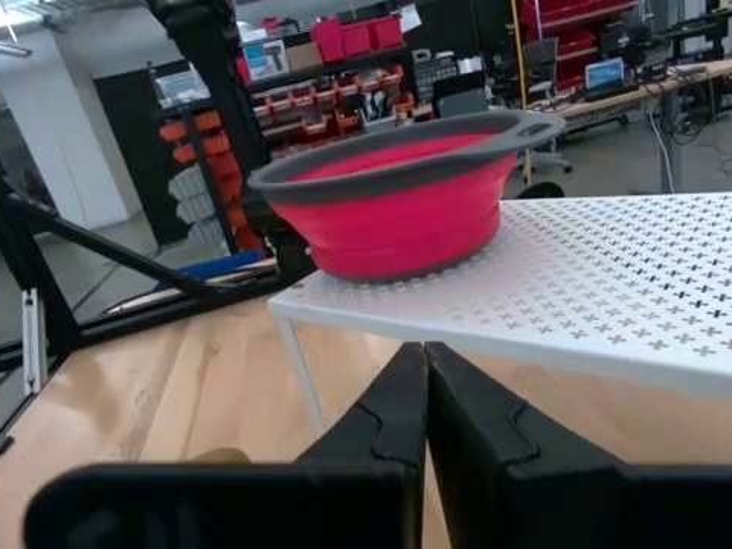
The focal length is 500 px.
Say the white perforated metal stand @ column 676, row 298 is blown rightward. Does it drift toward the middle or the edge of the image? Format: JSON Answer: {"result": "the edge"}
Which side edge of the image is the white perforated metal stand @ column 676, row 298 close to, left or right? Format: JSON Answer: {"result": "right"}
